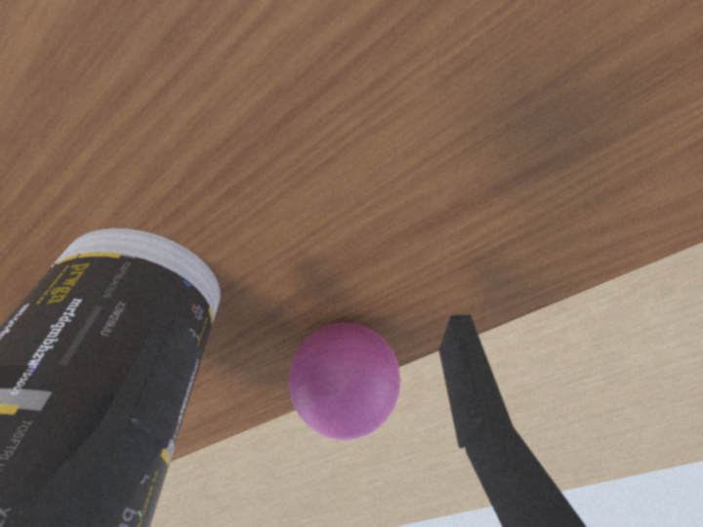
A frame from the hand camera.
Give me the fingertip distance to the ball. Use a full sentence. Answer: The Euclidean distance from the gripper fingertips to the ball is 60 mm.
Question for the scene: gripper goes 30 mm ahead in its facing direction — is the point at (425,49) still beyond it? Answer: yes
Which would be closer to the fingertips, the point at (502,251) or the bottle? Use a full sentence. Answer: From the fingertips, the nearer of the point at (502,251) and the bottle is the bottle.
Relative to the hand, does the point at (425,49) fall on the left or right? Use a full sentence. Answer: With the gripper as reference, the point at (425,49) sits to the right.
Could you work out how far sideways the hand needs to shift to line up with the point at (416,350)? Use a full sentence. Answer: The sideways correction needed to align the end effector with the point at (416,350) is 50 mm to the right.
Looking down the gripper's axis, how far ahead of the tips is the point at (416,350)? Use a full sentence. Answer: Along where the gripper points, the separation between its tips and the point at (416,350) is 57 mm.
